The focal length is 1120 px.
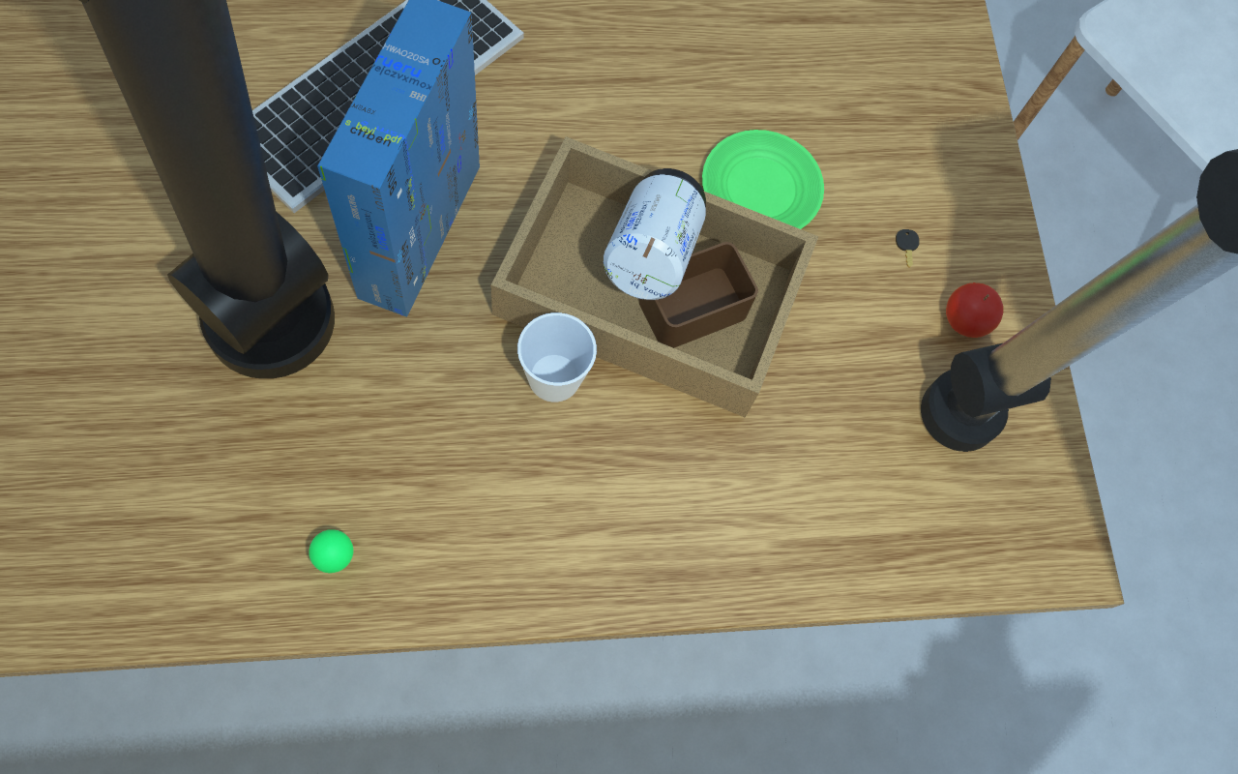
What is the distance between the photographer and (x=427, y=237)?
1191 millimetres

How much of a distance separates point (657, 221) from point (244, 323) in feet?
1.359

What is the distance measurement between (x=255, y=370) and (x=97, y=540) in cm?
22.7

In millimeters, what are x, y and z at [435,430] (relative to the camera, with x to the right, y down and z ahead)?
(-194, 46, 1188)

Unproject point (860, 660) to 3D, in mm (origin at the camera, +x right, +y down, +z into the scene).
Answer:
(412, 466, 1916)

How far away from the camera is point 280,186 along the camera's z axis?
125.9 cm

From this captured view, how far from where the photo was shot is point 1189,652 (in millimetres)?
1971

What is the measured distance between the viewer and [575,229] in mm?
1285

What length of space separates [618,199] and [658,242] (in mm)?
202

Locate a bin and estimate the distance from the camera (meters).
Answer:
(703, 294), 1.266 meters

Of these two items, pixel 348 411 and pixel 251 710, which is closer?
pixel 348 411

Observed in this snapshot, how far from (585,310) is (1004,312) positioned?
0.485m

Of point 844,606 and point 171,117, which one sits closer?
point 171,117

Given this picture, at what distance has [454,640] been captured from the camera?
1112 mm

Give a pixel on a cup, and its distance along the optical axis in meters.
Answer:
(556, 355), 1.226 meters

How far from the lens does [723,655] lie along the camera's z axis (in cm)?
189.9

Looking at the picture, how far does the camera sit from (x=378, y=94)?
39.84 inches

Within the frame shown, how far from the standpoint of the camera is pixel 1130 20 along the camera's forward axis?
1.876 metres

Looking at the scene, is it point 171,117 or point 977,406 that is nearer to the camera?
point 171,117
